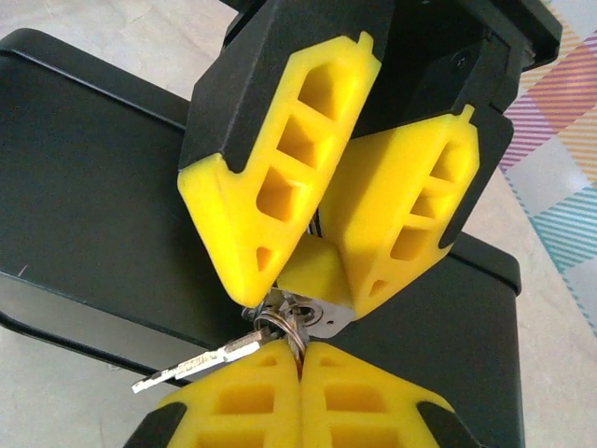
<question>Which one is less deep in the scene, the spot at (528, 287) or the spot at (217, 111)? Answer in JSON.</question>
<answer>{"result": "spot at (217, 111)"}</answer>
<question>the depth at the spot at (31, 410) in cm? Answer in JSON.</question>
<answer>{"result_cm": 22.0}</answer>
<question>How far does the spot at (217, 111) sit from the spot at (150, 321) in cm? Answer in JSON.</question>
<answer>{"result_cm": 6.4}</answer>
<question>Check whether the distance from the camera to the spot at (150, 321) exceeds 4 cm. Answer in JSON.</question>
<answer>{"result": true}</answer>
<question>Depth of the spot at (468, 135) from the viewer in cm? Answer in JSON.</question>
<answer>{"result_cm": 9.5}</answer>
